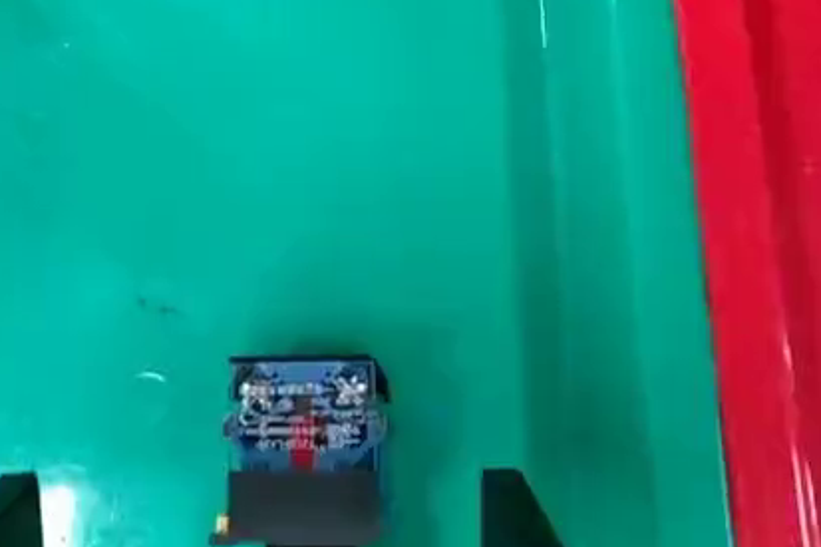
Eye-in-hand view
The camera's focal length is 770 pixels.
- With columns numbered from the left edge, is the column shift that would bring the green tray @ (138, 56) to the centre positive or negative?
(A) negative
(B) positive
- B
- Would the green tray @ (138, 56) be on the left or right hand side of a person looking over the camera's shoulder?
(A) right
(B) left
- B
